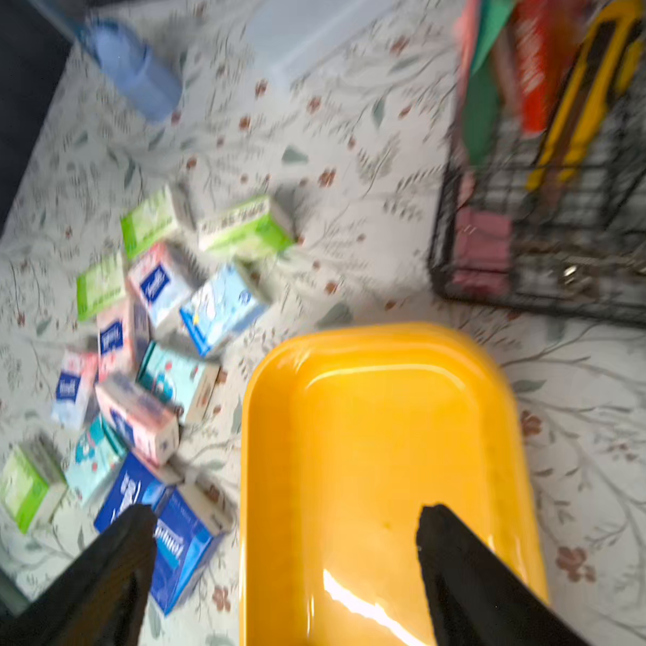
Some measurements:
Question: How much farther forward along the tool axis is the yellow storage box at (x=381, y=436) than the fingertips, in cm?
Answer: 14.5 cm

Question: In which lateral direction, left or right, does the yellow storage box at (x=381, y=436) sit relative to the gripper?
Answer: right

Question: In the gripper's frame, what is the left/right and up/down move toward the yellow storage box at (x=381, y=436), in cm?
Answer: right by 6.7 cm, down by 10.9 cm

